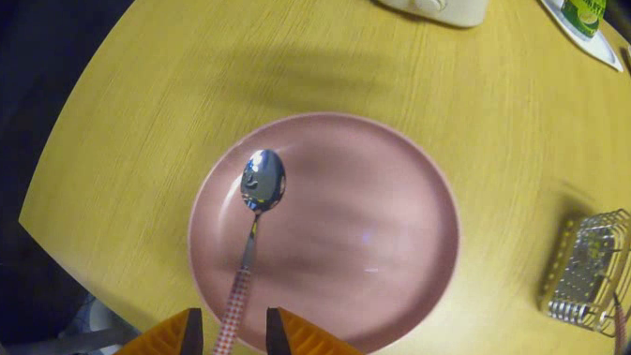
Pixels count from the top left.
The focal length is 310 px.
What's the range from the camera to the plate @ (369, 222) (centimetres)?
23.0
How far is the bench @ (340, 62) from where the picture was taken (centimetres)?
28.0
which is nearer, the surface at (323, 320) or the surface at (332, 35)
surface at (323, 320)
I need to know which of the spoon @ (254, 222) and the surface at (191, 20) is farther from the camera.
surface at (191, 20)
How much further from the lens than the surface at (440, 174) is the surface at (15, 249) (centimetres)?
37.0
Taking 8 centimeters as the threshold, is the surface at (197, 284) beyond it from the camera?
yes
